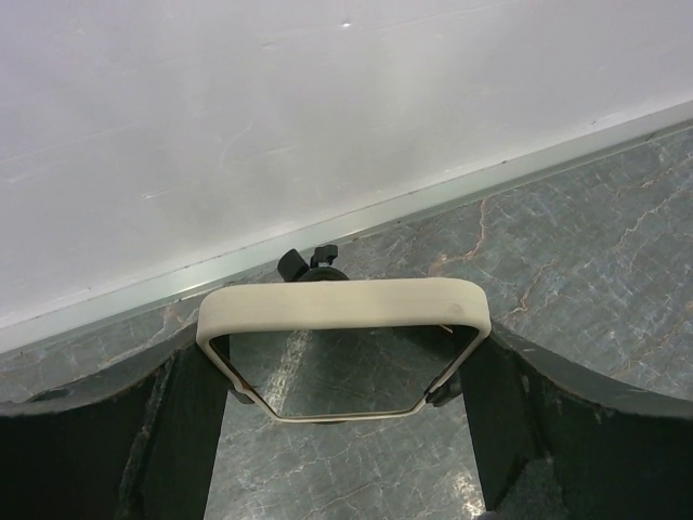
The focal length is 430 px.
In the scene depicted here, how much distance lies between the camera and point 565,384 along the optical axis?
8.0 cm

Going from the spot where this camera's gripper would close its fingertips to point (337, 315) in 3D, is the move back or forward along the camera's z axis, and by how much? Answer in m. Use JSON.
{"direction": "back", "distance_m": 0.050}

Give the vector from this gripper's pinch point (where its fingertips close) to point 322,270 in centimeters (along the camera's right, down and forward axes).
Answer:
(-1.1, -1.5, 3.4)

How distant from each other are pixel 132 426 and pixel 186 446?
0.03m

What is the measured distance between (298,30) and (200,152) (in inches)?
3.81

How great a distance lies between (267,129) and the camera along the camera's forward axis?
0.875 feet

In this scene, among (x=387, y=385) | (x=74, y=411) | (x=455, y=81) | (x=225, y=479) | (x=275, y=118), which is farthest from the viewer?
(x=225, y=479)

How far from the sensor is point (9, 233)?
0.26m

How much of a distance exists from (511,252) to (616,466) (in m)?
0.35

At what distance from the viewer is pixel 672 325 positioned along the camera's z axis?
0.38 meters

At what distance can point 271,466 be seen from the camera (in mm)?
321

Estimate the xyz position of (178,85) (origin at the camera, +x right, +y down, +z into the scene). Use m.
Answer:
(-0.088, -0.089, 0.212)

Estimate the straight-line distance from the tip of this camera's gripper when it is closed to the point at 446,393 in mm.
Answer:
46

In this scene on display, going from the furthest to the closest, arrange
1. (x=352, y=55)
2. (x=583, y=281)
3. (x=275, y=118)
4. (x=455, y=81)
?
(x=583, y=281) → (x=455, y=81) → (x=275, y=118) → (x=352, y=55)

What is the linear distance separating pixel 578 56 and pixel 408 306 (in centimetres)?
32.1

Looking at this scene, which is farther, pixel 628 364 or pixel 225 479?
pixel 628 364

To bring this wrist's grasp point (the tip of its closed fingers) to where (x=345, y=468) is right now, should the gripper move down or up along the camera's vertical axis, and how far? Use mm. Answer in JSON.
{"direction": "down", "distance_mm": 140}

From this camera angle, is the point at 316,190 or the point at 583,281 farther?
the point at 583,281

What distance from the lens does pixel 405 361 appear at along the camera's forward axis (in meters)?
0.12

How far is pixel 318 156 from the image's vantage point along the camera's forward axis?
0.31 m

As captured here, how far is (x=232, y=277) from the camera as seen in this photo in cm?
37.4

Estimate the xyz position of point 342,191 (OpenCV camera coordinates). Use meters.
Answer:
(-0.009, -0.062, 0.371)

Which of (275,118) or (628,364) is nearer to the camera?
(275,118)

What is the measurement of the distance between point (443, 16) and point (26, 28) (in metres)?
0.20

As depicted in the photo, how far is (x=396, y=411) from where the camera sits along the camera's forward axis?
0.17 metres

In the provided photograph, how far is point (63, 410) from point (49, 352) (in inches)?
13.82

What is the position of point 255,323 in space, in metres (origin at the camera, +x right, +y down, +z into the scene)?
(-0.023, 0.015, 0.100)
